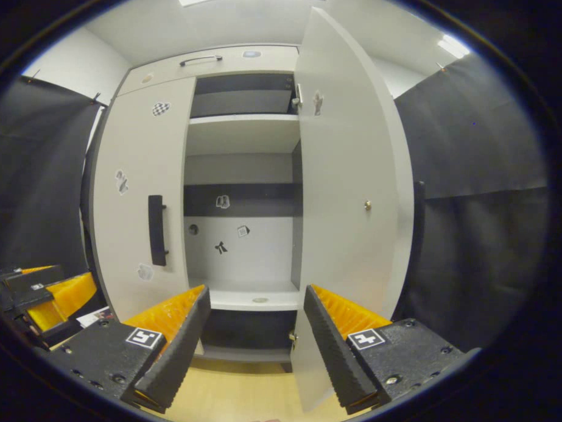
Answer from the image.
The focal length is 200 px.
Distance of the point at (285, 91) from the lens? About 444 mm
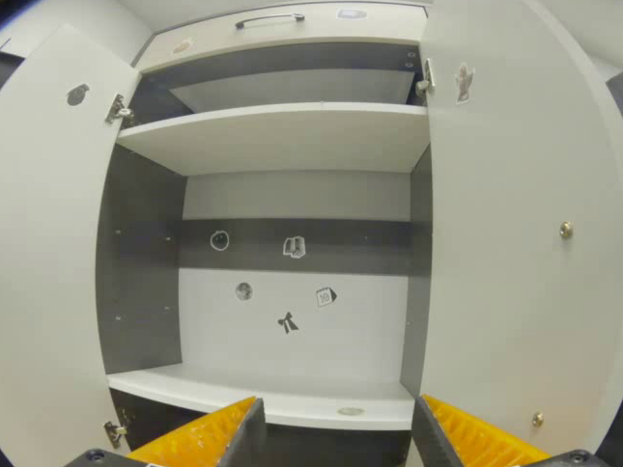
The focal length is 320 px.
Distance of the point at (133, 360) from the lens? About 455 mm
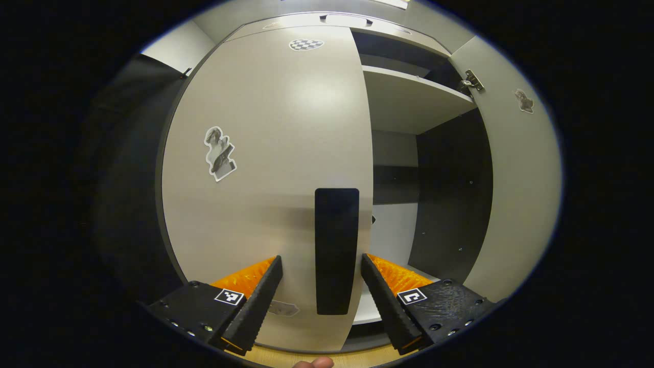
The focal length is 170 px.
Distance of the point at (350, 112) from the lens? About 131 mm
